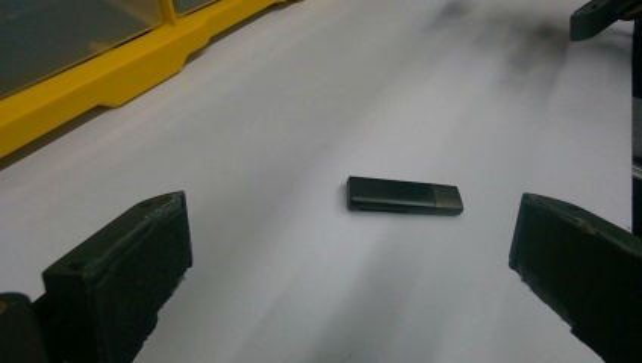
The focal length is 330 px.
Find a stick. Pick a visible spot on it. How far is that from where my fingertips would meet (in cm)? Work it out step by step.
Where the fingertips would meet: at (348, 203), depth ≈ 11.4 cm
Stick: at (406, 197), depth ≈ 17.2 cm
Forward = object depth − fingertip depth = 17.2 − 11.4 = 5.8 cm
Right of the fingertips ≈ 3.5 cm
Down from the fingertips ≈ 0.1 cm
Total distance = √(forward² + right² + down²) = √(5.8² + 3.5² + 0.1²) = 6.8 cm
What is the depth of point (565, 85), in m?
0.271
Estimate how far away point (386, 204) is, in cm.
16.8
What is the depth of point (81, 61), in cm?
17.8
